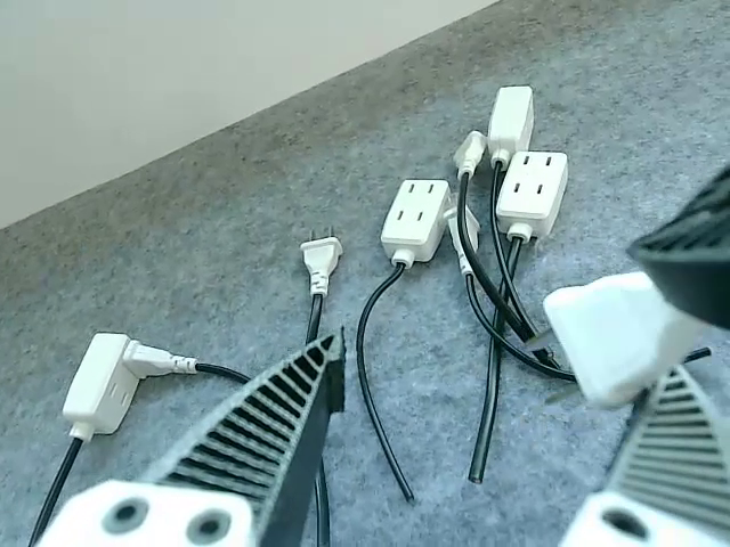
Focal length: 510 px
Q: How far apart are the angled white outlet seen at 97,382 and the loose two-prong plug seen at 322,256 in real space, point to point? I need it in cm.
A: About 13.4 cm.
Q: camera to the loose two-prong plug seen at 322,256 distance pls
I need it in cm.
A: About 29.7 cm.
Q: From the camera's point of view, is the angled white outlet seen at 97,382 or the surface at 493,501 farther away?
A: The angled white outlet seen at 97,382.
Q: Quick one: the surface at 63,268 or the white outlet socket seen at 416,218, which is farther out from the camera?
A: The surface at 63,268.
